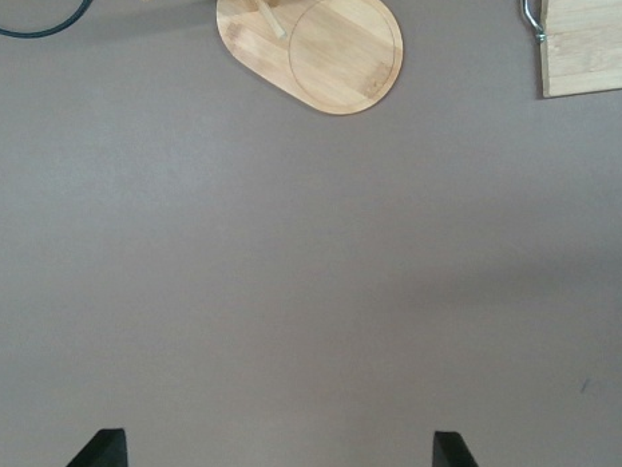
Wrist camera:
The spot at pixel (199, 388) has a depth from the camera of 64.6 centimeters.
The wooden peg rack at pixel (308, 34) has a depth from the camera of 59.2 centimeters.
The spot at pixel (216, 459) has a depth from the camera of 65.5 centimeters.
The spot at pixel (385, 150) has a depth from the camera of 61.5 centimeters.
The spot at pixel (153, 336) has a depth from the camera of 63.9 centimeters.
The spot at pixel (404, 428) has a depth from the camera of 64.8 centimeters.
